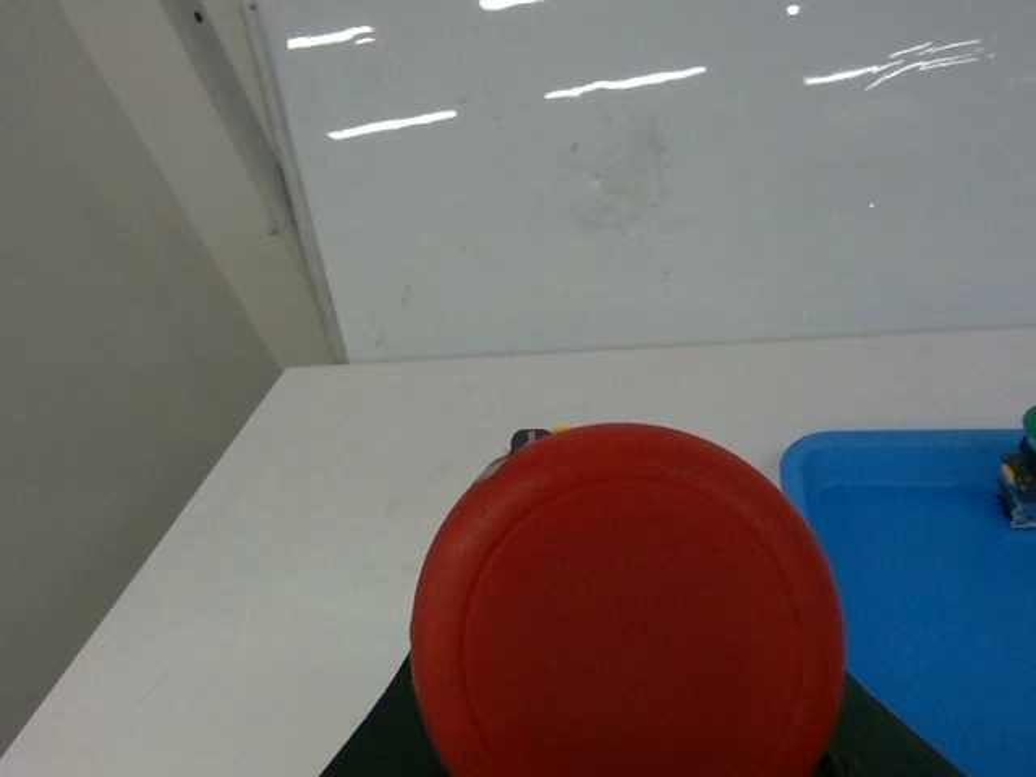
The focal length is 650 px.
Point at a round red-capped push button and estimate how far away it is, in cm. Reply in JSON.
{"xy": [628, 602], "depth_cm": 6.2}
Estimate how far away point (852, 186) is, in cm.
53.8
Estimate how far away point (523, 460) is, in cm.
6.2
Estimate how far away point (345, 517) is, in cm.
53.7
